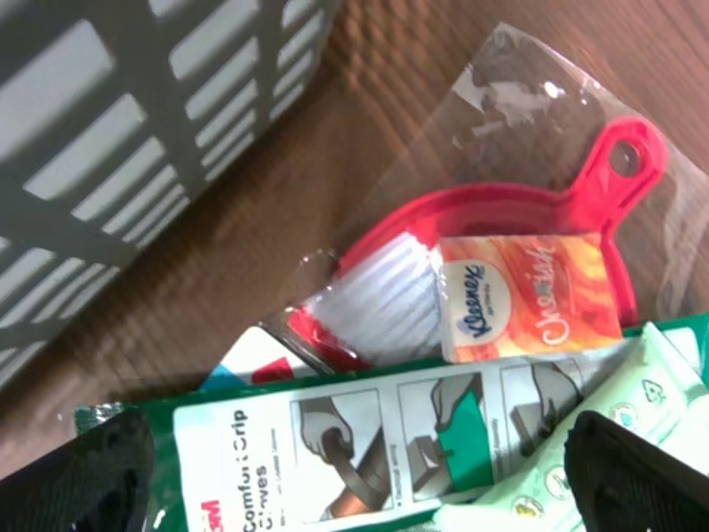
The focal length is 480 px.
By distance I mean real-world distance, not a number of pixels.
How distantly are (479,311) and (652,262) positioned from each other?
11.8cm

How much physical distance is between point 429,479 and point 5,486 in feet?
0.60

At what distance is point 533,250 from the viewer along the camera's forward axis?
21.3cm

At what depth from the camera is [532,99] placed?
25.7 cm

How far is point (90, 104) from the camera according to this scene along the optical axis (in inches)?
3.41

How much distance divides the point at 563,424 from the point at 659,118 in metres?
0.21

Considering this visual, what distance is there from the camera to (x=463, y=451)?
0.718 ft

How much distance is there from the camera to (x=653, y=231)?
0.834 ft

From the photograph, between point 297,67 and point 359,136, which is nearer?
point 297,67

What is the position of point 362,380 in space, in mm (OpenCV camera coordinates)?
(4, 52, 219)

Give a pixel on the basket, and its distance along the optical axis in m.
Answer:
(107,133), 0.098 m

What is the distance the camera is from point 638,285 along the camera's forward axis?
0.818 ft

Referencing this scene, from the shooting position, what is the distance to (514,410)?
22.4 cm

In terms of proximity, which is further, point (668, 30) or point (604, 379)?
point (668, 30)

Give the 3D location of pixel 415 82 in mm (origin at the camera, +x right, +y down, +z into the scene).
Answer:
(35, -103, 269)

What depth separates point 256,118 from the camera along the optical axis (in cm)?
18.2

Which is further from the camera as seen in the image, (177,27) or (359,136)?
(359,136)

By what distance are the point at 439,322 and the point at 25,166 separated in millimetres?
188

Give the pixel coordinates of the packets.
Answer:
(477, 429)
